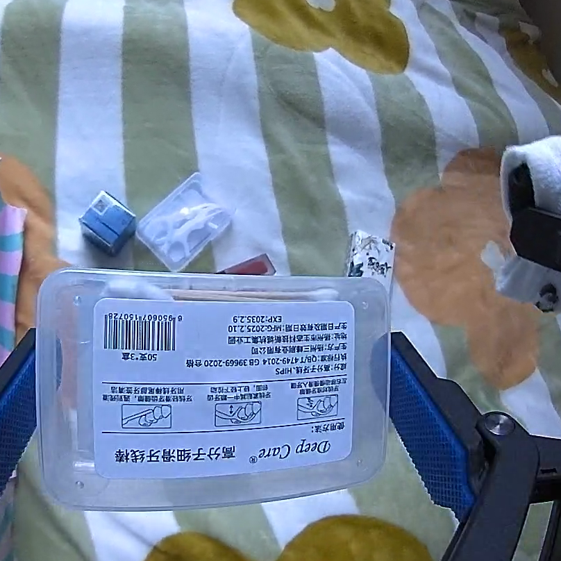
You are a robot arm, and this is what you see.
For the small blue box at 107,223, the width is 4.3 centimeters.
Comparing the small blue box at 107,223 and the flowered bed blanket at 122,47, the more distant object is the flowered bed blanket.
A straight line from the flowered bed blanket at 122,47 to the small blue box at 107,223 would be 19.8 centimeters long.
